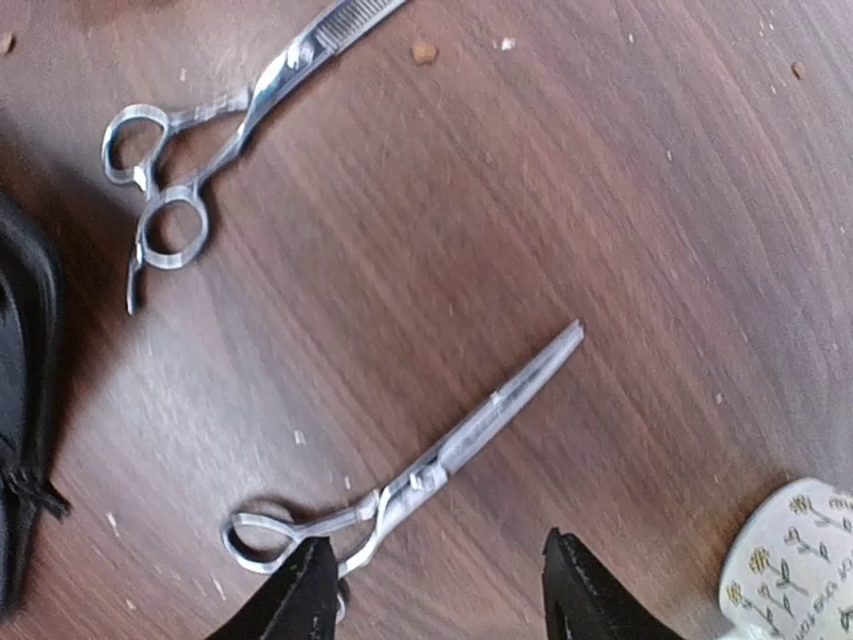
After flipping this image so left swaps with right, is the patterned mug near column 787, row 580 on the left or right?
left

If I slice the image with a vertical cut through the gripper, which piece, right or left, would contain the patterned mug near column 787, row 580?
right

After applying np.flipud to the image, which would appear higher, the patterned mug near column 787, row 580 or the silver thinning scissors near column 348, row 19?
the patterned mug

